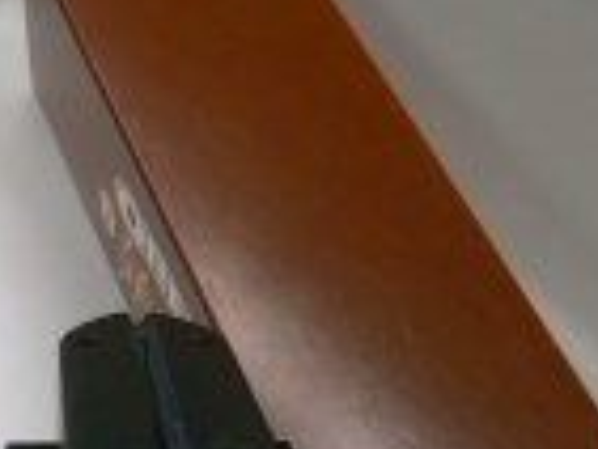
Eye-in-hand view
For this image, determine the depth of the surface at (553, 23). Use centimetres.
18.3 cm
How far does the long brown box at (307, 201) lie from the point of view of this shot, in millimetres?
161 mm
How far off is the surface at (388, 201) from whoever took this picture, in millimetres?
164 mm
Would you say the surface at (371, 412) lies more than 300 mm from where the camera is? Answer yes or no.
no
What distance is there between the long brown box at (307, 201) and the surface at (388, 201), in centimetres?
1.3 cm
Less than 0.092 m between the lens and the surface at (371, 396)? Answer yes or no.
no
